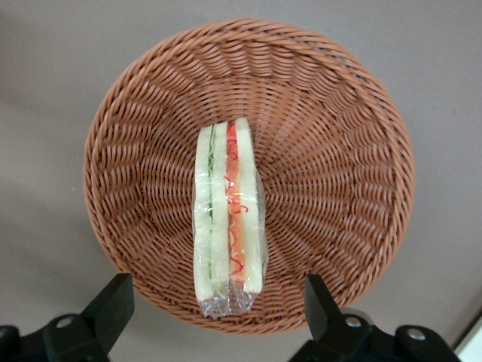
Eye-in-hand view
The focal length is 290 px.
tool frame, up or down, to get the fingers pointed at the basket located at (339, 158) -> up
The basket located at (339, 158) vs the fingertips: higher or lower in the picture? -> higher
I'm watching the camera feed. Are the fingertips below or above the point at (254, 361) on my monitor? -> above
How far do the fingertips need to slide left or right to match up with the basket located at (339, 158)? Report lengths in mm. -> 107 millimeters right
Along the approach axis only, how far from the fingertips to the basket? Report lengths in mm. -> 132 millimeters
